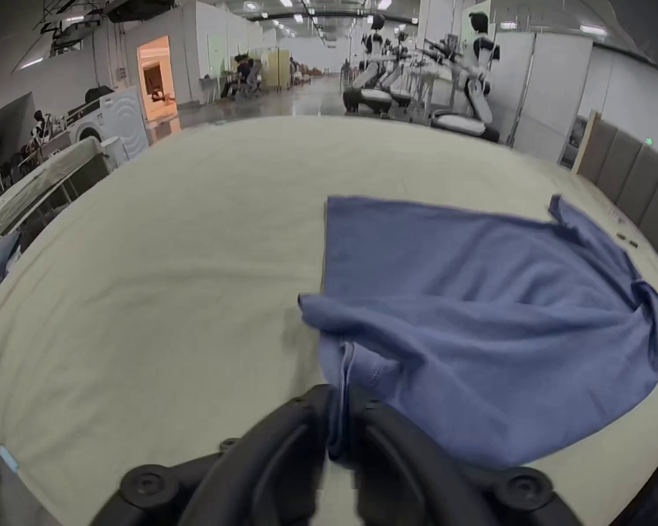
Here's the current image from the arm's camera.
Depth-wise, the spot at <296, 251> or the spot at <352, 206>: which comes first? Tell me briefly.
The spot at <296, 251> is closer to the camera.
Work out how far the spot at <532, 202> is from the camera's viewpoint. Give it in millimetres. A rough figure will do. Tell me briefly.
It's about 425 millimeters away.
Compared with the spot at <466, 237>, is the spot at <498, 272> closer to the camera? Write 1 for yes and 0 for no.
1
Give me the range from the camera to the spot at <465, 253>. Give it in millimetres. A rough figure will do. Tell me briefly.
Depth: 262 millimeters.
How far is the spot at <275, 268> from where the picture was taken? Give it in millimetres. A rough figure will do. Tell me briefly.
I'd estimate 253 millimeters.
